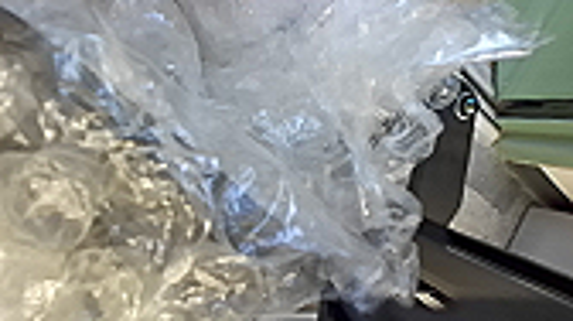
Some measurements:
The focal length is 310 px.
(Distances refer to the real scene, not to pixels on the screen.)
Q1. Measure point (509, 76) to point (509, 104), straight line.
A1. About 10.2 cm

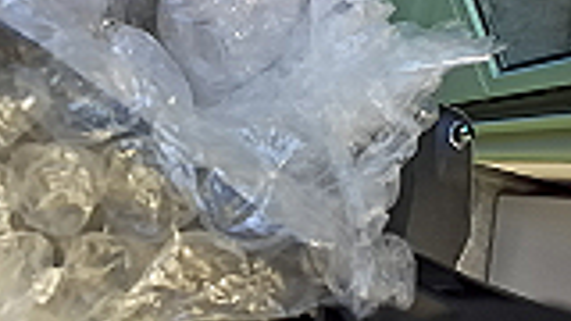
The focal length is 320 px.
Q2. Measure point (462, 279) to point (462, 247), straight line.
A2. About 52.5 cm

